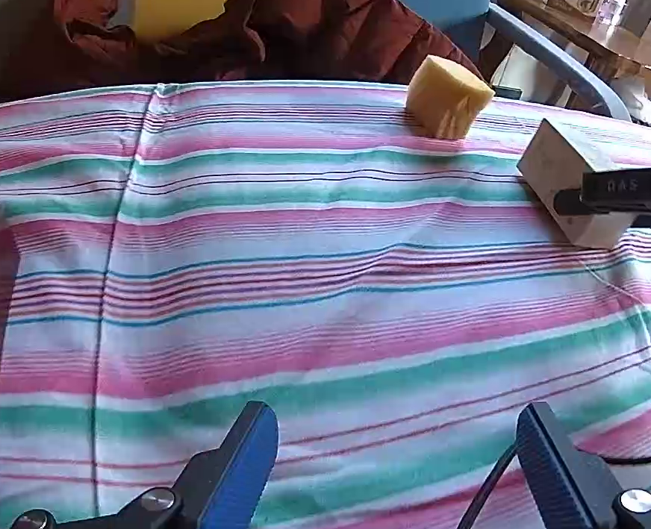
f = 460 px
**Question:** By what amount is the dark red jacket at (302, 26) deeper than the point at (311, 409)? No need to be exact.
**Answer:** The dark red jacket at (302, 26) sits 339 mm further back.

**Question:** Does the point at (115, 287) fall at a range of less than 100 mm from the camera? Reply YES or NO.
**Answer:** NO

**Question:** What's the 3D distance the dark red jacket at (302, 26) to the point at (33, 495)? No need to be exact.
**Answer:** 553 mm or so.

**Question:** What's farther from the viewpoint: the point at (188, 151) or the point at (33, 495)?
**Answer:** The point at (188, 151) is further away.

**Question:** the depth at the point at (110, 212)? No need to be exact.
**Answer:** The depth is 257 mm.

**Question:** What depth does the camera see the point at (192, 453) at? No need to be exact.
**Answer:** It's roughly 166 mm from the lens.

